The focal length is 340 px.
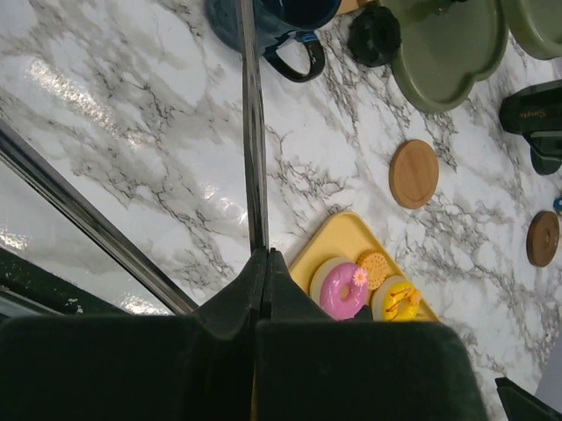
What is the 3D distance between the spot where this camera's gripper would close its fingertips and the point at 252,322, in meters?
0.074

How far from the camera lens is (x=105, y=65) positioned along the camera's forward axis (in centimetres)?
26.1

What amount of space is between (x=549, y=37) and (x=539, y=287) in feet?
1.835

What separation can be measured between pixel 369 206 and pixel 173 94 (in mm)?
253

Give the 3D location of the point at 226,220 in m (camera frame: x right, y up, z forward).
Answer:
(-0.053, -0.006, 0.326)

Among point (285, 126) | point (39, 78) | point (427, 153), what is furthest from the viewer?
point (427, 153)

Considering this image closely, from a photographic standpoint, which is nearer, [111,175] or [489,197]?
[111,175]

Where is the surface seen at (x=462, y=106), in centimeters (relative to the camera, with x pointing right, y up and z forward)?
(25.9, 15.7, 49.4)

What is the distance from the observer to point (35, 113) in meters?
0.241

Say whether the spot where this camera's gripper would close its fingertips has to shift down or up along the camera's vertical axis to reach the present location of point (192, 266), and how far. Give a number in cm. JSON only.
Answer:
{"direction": "down", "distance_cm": 2.8}

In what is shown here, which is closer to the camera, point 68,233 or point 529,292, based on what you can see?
point 68,233

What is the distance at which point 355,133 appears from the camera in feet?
1.296

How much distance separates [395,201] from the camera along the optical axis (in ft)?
1.445

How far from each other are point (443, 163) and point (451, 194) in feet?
0.163

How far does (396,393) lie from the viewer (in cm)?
3.0

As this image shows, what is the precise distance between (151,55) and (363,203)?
0.888 ft

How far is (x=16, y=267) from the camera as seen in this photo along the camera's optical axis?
245mm

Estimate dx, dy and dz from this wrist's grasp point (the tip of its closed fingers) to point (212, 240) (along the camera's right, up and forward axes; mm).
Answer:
(-59, -6, 171)

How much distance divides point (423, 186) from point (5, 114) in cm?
43.9

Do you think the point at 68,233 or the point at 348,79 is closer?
the point at 68,233

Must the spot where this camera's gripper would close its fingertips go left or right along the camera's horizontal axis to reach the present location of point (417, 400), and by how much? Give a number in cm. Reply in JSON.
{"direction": "right", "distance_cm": 1.8}

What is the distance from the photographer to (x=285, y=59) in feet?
1.114

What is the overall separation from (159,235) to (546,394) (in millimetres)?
888

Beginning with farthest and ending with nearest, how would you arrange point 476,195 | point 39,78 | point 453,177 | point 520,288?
1. point 520,288
2. point 476,195
3. point 453,177
4. point 39,78

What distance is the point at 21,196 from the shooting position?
24.2 centimetres

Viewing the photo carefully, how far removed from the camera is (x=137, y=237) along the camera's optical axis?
0.937 feet

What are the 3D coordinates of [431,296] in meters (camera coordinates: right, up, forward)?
(0.217, -0.121, 0.501)
